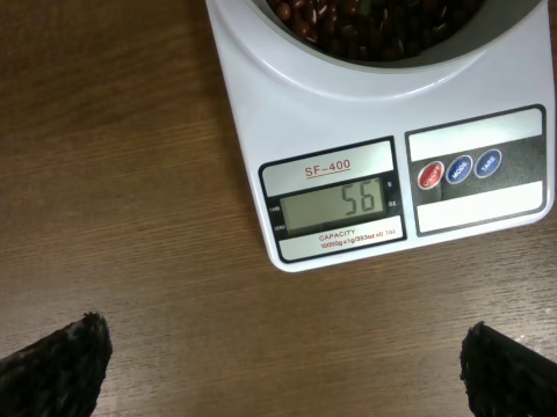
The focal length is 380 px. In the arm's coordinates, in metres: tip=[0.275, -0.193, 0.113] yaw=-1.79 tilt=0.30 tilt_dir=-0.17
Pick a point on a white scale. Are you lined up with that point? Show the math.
White scale: pixel (399, 155)
Spot straight below the gripper: (294, 242)
Error right in the picture ~ 0.051 m
Error up in the picture ~ 0.046 m
Picture right, in the arm's axes = (cos(yaw), sin(yaw)) = (cos(-1.79), sin(-1.79)) = (-0.217, -0.976)
Picture up, in the arm's axes = (-sin(yaw), cos(yaw)) = (0.976, -0.217)
Move = error right * picture right + error up * picture up = 0.051 * (-0.217, -0.976) + 0.046 * (0.976, -0.217) = (0.034, -0.060) m
New position = tip + move = (0.275, -0.193) + (0.034, -0.060) = (0.309, -0.253) m
Length of the move = sqrt(0.034**2 + (-0.060)**2) = 0.069 m
Lined up (within 0.02 m)? 0.069 >= 0.02, so no
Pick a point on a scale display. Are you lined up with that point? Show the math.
Scale display: pixel (347, 202)
Spot straight below the gripper: (294, 242)
Error right in the picture ~ 0.027 m
Error up in the picture ~ 0.022 m
Picture right, in the arm's axes = (cos(yaw), sin(yaw)) = (cos(-1.79), sin(-1.79)) = (-0.217, -0.976)
Picture up, in the arm's axes = (-sin(yaw), cos(yaw)) = (0.976, -0.217)
Move = error right * picture right + error up * picture up = 0.027 * (-0.217, -0.976) + 0.022 * (0.976, -0.217) = (0.016, -0.031) m
New position = tip + move = (0.275, -0.193) + (0.016, -0.031) = (0.291, -0.224) m
Length of the move = sqrt(0.016**2 + (-0.031)**2) = 0.035 m
Lined up (within 0.02 m)? 0.035 >= 0.02, so no
